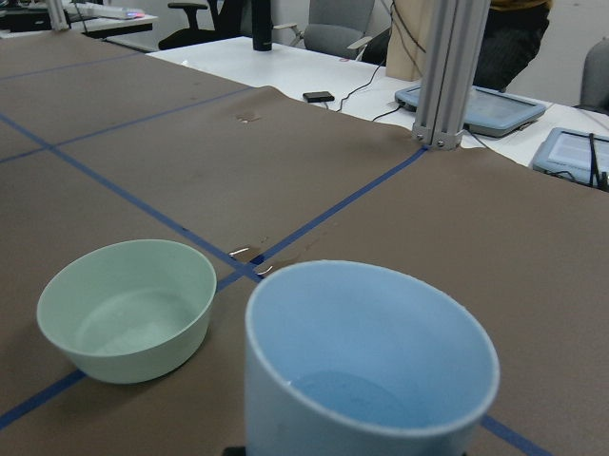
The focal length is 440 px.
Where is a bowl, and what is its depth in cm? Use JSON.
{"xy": [126, 309], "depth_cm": 34.6}
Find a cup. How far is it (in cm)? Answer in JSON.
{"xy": [368, 363], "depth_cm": 16.3}
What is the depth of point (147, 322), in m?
0.335
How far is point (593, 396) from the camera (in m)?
0.296
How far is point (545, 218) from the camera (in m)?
0.476
